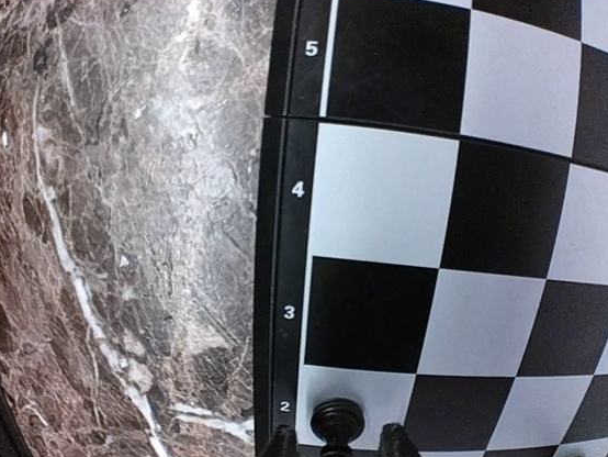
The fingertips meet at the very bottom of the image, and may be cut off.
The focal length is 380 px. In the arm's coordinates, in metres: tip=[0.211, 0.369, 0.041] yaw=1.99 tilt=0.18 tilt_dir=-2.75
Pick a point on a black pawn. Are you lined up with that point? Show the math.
Black pawn: pixel (337, 419)
Going straight down, the gripper lands at: (339, 441)
Error right in the image: about -0.001 m
Error up in the image: about 0.004 m
Image right, in the arm's axes = (cos(yaw), sin(yaw)) = (cos(1.99), sin(1.99)) = (-0.407, 0.913)
Image up, in the arm's axes = (-sin(yaw), cos(yaw)) = (-0.913, -0.407)
Move = error right * image right + error up * image up = -0.001 * (-0.407, 0.913) + 0.004 * (-0.913, -0.407) = (-0.003, -0.003) m
New position = tip + move = (0.211, 0.369) + (-0.003, -0.003) = (0.208, 0.366) m
Length of the move = sqrt((-0.003)^2 + (-0.003)^2) = 0.004 m
Lined up (within 0.02 m)? 0.004 < 0.02, so yes
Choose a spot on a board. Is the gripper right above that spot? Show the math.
Board: pixel (477, 202)
Going straight down, the gripper lands at: (339, 441)
Error right in the image: about 0.033 m
Error up in the image: about 0.063 m
Image right, in the arm's axes = (cos(yaw), sin(yaw)) = (cos(1.99), sin(1.99)) = (-0.407, 0.913)
Image up, in the arm's axes = (-sin(yaw), cos(yaw)) = (-0.913, -0.407)
Move = error right * image right + error up * image up = 0.033 * (-0.407, 0.913) + 0.063 * (-0.913, -0.407) = (-0.071, 0.004) m
New position = tip + move = (0.211, 0.369) + (-0.071, 0.004) = (0.140, 0.373) m
Length of the move = sqrt((-0.071)^2 + 0.004^2) = 0.071 m
Lined up (within 0.02 m)? 0.071 >= 0.02, so no
